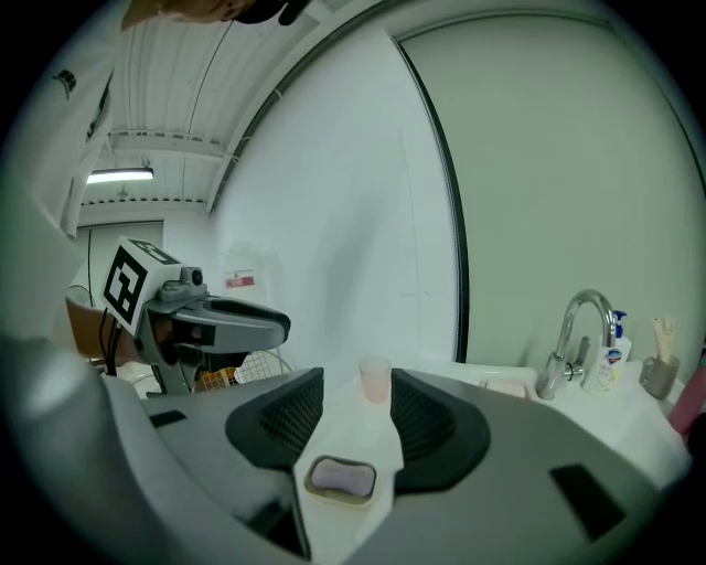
Input: camera distance: the surface at (385, 251) less than the surface at (257, 221)? Return JSON.
Output: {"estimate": true}
Input: Which one is more distant from the lens: the surface at (393, 290) or the surface at (377, 396)? Return JSON.
Output: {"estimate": "surface at (393, 290)"}
Input: In this picture, how far from the camera is the surface at (381, 306)? [centimeters] Return JSON.
Output: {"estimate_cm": 53.4}
Input: what depth is the surface at (493, 300) at
[centimeters] Return JSON.
Output: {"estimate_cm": 40.9}
Input: distance from the surface at (253, 237) to the surface at (393, 290)? [centimeters] Return JSON.
Output: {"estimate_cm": 126.1}
Input: From where this photo was taken, how far away is the surface at (253, 237)? [centimeters] Return JSON.
Output: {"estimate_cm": 123.1}
